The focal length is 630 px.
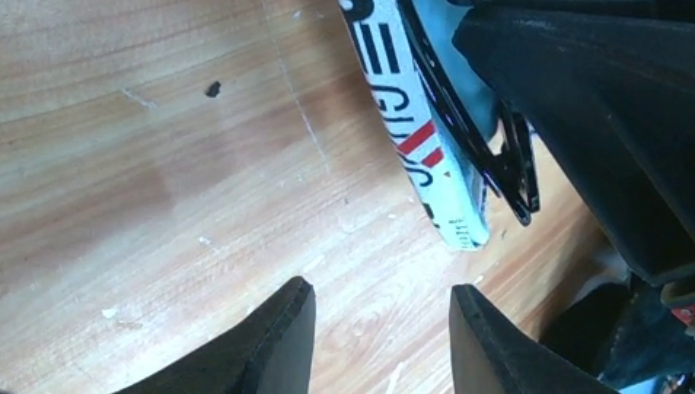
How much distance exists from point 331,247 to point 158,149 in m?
0.079

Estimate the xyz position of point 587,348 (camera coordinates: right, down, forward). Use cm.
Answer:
(14.9, 9.3, 37.9)

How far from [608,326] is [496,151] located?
0.249 meters

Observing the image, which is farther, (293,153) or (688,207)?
(293,153)

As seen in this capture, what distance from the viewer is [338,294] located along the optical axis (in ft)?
0.745

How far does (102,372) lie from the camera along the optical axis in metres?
0.166

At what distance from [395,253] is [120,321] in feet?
0.365

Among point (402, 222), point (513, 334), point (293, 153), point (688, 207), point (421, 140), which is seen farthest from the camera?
point (402, 222)

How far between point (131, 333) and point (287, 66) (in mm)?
81

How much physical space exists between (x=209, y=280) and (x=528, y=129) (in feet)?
0.341

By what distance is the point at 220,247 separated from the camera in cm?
17.7

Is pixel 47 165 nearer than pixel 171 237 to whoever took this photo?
Yes

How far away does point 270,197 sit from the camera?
7.23 inches

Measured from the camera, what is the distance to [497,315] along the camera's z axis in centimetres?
11.3

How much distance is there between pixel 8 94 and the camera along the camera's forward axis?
0.123 meters

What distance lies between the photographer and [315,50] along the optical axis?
0.569 ft

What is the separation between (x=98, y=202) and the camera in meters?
0.146

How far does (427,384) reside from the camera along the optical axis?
0.315 metres

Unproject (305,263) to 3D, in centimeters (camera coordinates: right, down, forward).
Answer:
(-1.4, 2.2, 20.7)

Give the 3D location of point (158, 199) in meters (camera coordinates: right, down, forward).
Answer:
(-0.046, 0.001, 0.157)

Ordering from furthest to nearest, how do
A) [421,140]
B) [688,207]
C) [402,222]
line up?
[402,222]
[421,140]
[688,207]

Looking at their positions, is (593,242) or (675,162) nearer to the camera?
(675,162)

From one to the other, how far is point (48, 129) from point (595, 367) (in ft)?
1.076
